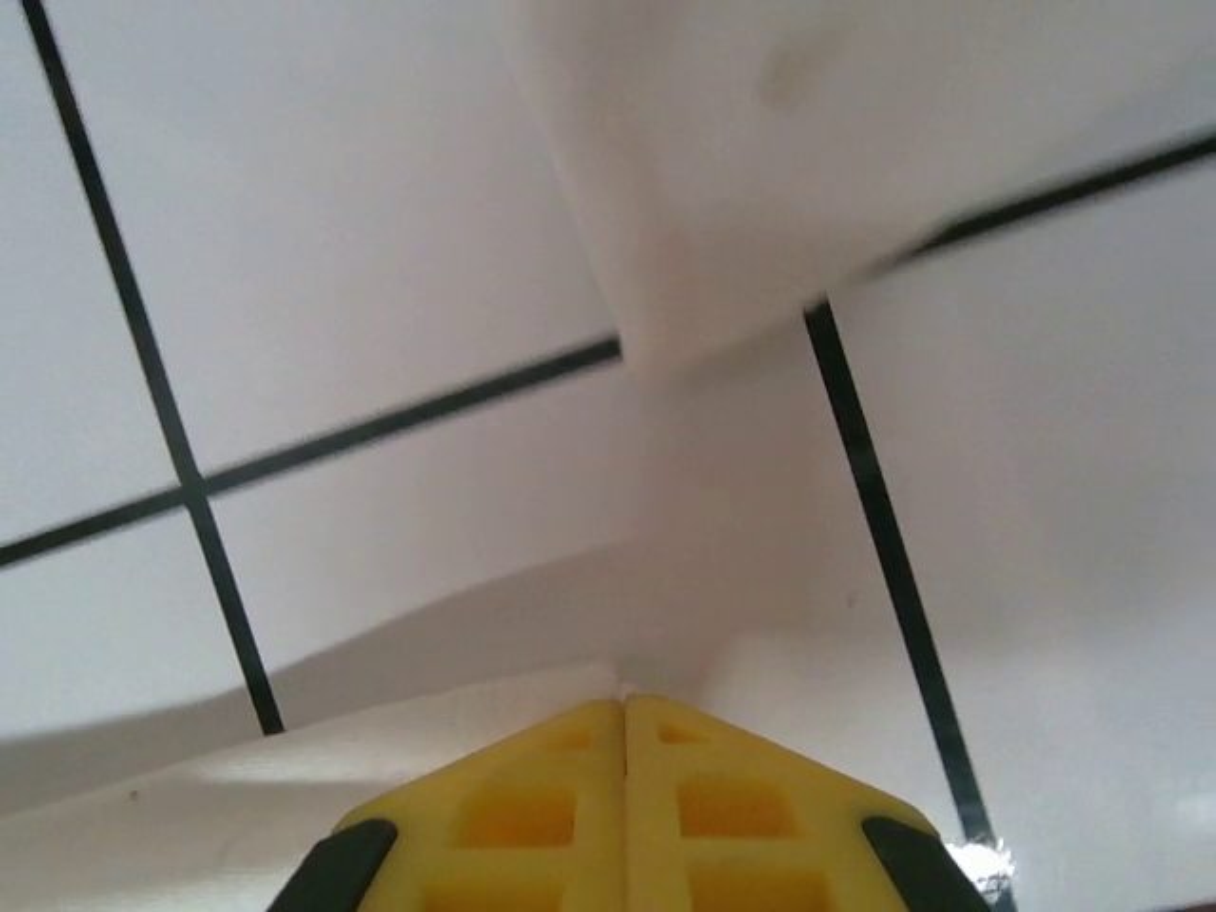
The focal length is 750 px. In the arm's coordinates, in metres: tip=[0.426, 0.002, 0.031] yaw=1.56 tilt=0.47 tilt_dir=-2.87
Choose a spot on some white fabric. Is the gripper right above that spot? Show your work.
White fabric: pixel (749, 147)
Going straight down, the gripper lands at: (640, 694)
Offset right in the picture: about 0.016 m
Offset up in the picture: about 0.070 m
Picture right, in the arm's axes = (cos(yaw), sin(yaw)) = (cos(1.56), sin(1.56)) = (0.011, 1.000)
Picture up, in the arm's axes = (-sin(yaw), cos(yaw)) = (-1.000, 0.011)
Move = offset right * picture right + offset up * picture up = 0.016 * (0.011, 1.000) + 0.070 * (-1.000, 0.011) = (-0.070, 0.017) m
Target = tip + move = (0.426, 0.002) + (-0.070, 0.017) = (0.356, 0.019) m
Distance to move = sqrt((-0.070)^2 + 0.017^2) = 0.072 m
Lined up (within 0.02 m)? 0.072 >= 0.02, so no
